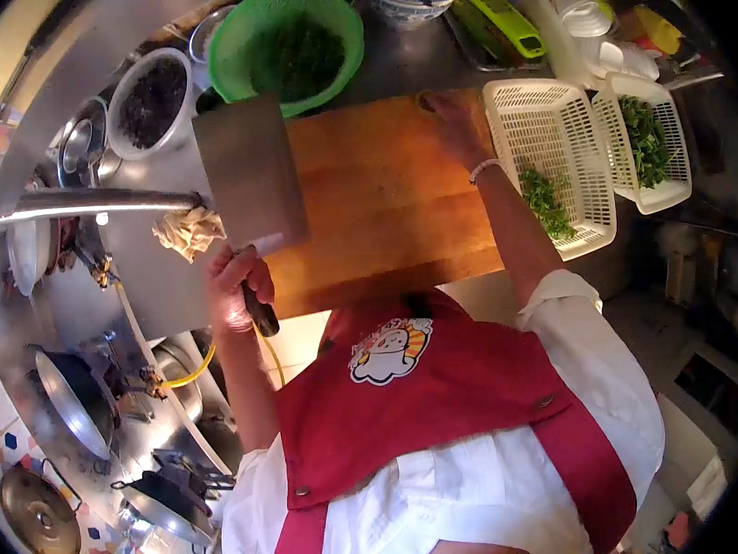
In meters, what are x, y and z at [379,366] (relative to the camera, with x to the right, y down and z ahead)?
(0.010, 0.085, 0.259)

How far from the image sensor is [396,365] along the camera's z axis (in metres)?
0.252

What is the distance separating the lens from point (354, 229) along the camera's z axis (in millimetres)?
479

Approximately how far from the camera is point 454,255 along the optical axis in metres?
0.480

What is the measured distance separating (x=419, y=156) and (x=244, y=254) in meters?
0.334

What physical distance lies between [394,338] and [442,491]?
0.169 m

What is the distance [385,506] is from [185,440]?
995mm

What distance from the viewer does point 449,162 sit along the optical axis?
0.453 metres

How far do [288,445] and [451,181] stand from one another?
454 mm

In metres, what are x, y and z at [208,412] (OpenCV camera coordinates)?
(-0.631, 0.546, 0.904)

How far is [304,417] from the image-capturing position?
9.34 inches

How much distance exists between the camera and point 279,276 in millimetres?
490

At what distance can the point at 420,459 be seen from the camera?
14.6 cm

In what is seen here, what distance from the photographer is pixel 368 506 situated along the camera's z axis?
0.138 m

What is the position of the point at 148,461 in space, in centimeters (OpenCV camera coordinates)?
(-101.2, 88.5, 80.5)

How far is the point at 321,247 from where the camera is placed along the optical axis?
1.589 ft
